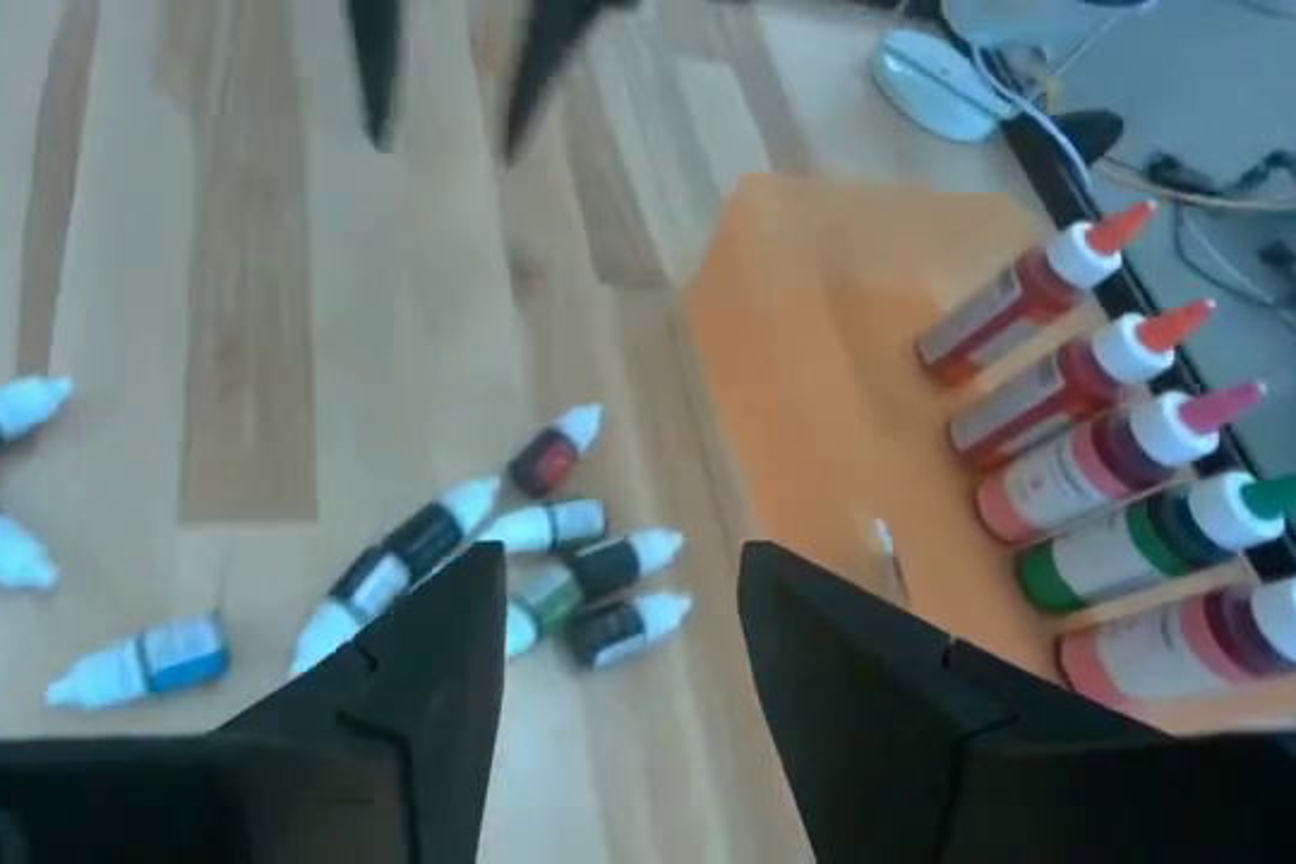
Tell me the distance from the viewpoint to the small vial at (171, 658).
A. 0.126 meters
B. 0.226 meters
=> B
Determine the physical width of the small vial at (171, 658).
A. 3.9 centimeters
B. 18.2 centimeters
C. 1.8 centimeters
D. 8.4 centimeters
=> C
